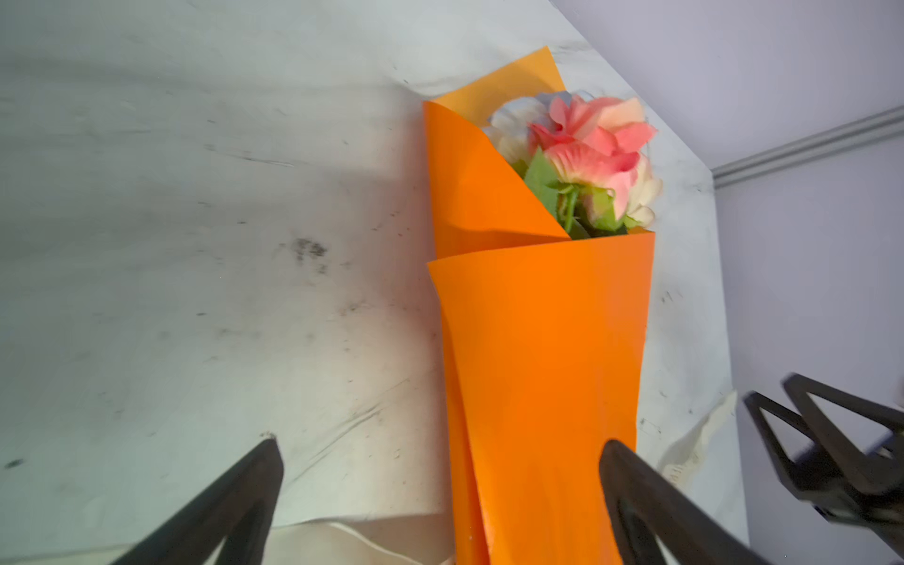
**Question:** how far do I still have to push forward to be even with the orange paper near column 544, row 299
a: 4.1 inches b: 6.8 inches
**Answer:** a: 4.1 inches

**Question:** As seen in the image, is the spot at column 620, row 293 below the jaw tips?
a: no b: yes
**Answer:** a: no

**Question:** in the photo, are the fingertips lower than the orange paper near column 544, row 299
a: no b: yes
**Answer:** b: yes

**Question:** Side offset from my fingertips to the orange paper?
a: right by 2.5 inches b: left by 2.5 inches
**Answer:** a: right by 2.5 inches

